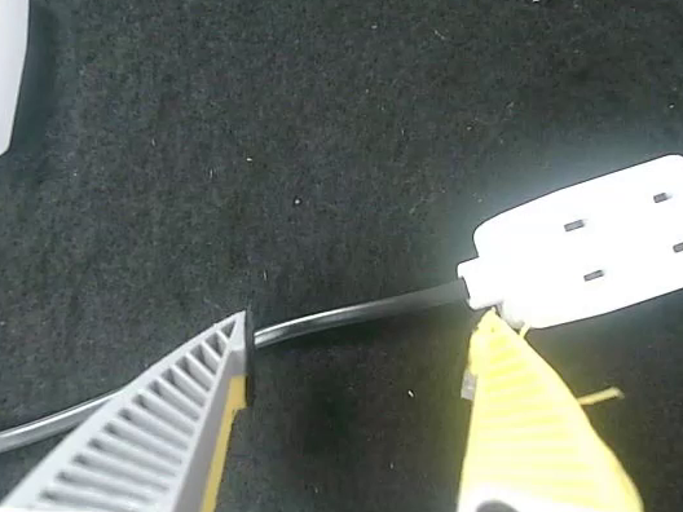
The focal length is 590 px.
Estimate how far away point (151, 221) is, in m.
0.158
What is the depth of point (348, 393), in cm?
14.7
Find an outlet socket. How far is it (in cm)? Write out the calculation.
Position in the image: (596, 239)
Endpoints: (567, 187), (609, 312)
Size in pixels = √((609 − 567)² + (312 − 187)²) = 132 px
Real size ≈ 3.0 cm
Depth = focal length × real size / size in pixels = 590 × 3.0 / 132 = 13.4 cm
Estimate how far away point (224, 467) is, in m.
0.144
